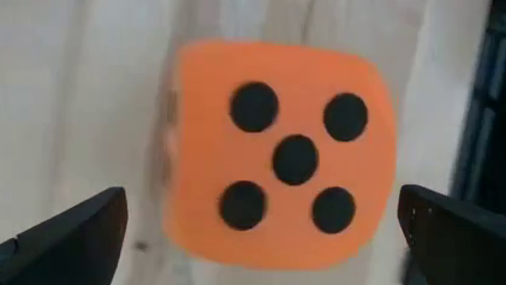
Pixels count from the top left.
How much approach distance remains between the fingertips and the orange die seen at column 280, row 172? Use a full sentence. The fingertips would come level with the orange die seen at column 280, row 172 after a forward move of 1.6 centimeters.
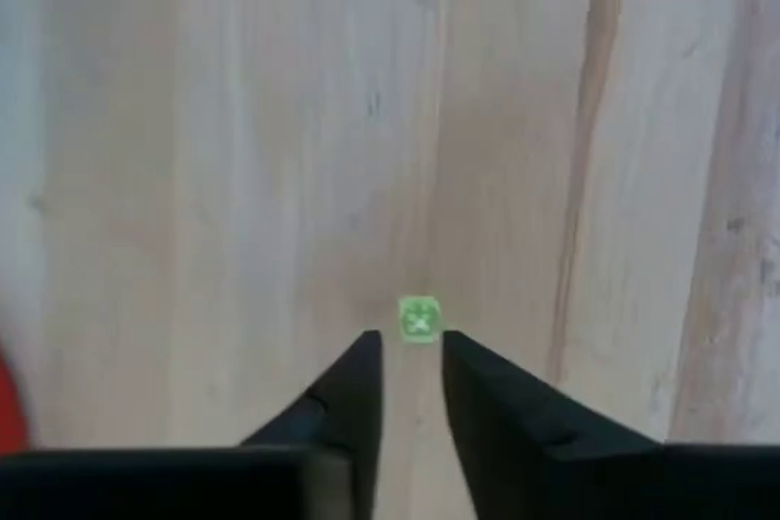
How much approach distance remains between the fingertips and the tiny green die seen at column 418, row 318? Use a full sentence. The fingertips would come level with the tiny green die seen at column 418, row 318 after a forward move of 5.5 centimeters.
